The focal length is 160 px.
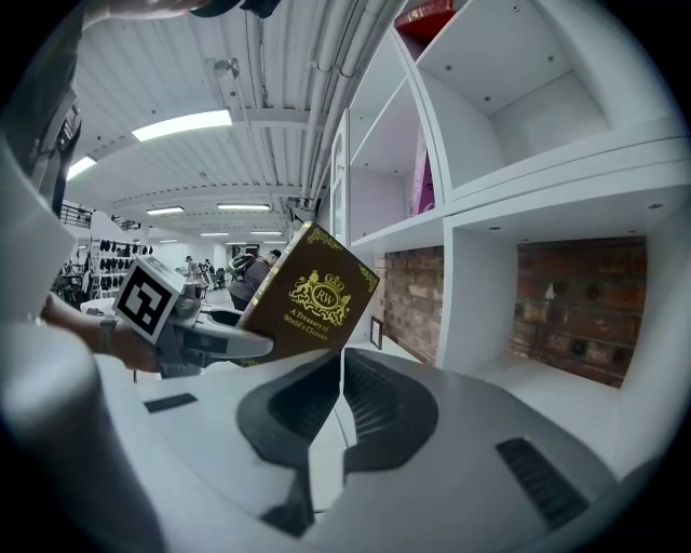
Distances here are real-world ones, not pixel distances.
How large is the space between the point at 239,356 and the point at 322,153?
6.955 ft

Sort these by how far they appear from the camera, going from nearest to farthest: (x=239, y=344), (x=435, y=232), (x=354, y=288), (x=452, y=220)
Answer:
(x=239, y=344) → (x=452, y=220) → (x=354, y=288) → (x=435, y=232)

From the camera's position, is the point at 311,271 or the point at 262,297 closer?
the point at 262,297

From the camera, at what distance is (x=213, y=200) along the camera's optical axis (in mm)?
2903

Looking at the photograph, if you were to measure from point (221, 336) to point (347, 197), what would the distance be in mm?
561

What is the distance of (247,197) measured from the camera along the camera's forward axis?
3007mm

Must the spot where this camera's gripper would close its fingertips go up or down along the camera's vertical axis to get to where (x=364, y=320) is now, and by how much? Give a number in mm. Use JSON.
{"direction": "down", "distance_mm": 219}

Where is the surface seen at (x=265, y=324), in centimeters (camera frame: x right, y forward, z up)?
(-10.2, 19.0, -6.6)

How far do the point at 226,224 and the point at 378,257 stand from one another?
3.955m

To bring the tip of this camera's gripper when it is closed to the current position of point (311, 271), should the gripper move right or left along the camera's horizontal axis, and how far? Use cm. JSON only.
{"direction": "left", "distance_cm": 3.8}

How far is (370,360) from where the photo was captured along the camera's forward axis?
0.283 feet

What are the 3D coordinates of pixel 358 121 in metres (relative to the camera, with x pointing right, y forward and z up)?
(0.061, 0.568, 0.668)

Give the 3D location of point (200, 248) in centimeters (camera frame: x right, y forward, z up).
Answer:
(-365.0, 329.9, 59.3)

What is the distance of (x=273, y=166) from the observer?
92.92 inches

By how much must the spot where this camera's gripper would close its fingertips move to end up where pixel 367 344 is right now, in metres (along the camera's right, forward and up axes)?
(0.133, 0.765, -0.350)

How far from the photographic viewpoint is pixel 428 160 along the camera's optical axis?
250 mm

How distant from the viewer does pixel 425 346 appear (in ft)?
1.970

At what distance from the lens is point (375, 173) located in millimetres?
589

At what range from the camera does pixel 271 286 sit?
19.3 centimetres

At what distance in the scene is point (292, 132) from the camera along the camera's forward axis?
63.55 inches

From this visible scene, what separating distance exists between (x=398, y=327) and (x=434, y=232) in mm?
620

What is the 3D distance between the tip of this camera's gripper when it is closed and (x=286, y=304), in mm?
118

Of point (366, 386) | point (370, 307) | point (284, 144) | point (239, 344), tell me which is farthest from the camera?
point (284, 144)

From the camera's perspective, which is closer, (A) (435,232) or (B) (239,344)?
(B) (239,344)

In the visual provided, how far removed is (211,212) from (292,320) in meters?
4.533

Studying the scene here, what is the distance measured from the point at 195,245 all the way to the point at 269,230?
2.058 meters

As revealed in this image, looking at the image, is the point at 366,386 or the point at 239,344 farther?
the point at 239,344
